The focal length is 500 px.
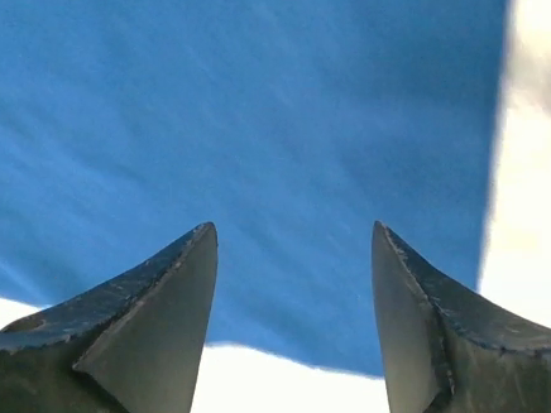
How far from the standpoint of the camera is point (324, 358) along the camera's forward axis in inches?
10.75

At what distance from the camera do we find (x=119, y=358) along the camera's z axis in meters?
0.079

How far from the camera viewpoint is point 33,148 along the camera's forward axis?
10.16 inches

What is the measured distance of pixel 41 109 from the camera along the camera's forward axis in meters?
0.239

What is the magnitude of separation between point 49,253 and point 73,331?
242 millimetres

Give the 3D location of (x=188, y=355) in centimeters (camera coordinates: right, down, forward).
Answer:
(-2.0, 3.5, 12.0)

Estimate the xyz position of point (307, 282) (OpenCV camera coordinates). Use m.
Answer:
(0.016, 0.038, 0.250)

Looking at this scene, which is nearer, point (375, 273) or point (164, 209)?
point (375, 273)

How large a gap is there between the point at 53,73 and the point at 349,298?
0.573 ft

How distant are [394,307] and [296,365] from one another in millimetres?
192

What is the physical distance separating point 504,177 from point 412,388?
0.453 feet

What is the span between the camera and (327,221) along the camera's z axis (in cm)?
23.0

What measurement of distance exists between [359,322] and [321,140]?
100 mm

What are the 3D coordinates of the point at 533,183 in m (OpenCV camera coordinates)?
(0.106, -0.009, 0.196)

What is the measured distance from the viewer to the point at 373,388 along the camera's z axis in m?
0.275

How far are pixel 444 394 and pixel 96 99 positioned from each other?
8.06 inches

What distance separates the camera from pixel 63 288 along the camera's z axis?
0.994ft

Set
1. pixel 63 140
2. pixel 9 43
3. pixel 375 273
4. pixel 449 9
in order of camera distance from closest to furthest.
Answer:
pixel 375 273
pixel 449 9
pixel 9 43
pixel 63 140

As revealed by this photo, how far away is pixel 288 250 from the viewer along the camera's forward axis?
0.244 meters

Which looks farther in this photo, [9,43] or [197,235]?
[9,43]

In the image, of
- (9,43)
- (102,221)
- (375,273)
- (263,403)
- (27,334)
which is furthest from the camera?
(263,403)

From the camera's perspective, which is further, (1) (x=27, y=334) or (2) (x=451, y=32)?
(2) (x=451, y=32)

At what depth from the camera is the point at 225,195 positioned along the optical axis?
0.781 ft
